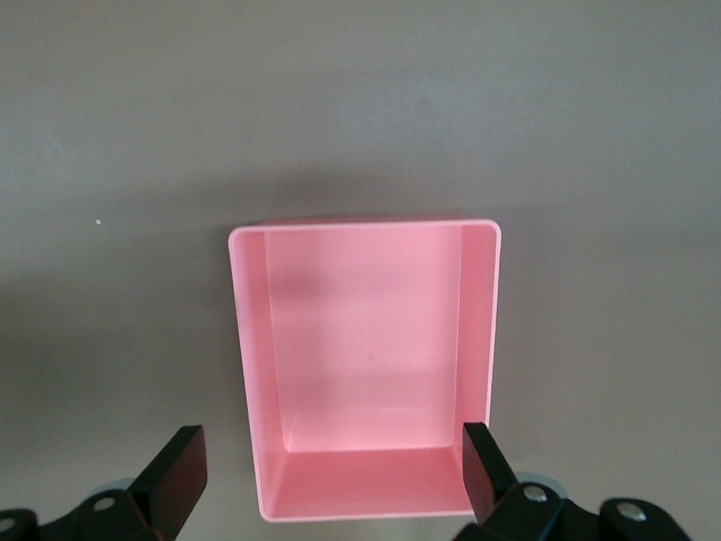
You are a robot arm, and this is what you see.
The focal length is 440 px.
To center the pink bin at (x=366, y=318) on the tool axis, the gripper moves 1.8 cm right and 3.4 cm down.
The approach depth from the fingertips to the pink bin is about 34.5 cm.
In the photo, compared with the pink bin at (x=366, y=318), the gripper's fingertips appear lower.
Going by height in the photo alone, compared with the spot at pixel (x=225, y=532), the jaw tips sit higher.
